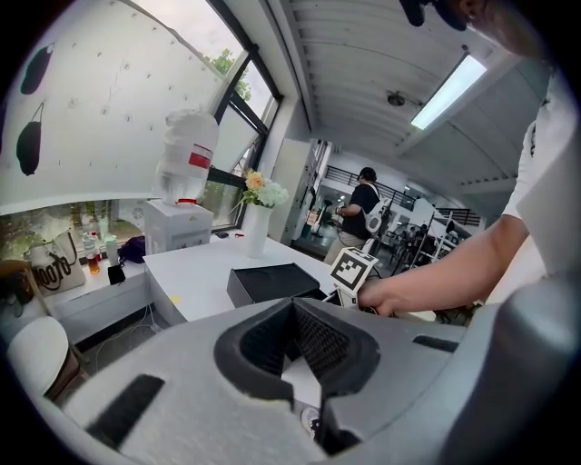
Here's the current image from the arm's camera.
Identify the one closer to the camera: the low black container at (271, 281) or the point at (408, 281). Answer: the point at (408, 281)
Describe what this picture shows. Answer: A gripper's wide-angle view of a bright room shows a white table with a black box and flowers, a person's arm reaching in from the right, and another person standing in the background.
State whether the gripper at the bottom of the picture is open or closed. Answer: It is open.
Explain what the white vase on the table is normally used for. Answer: It is normally used for holding and displaying flowers.
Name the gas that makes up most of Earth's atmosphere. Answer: Nitrogen.
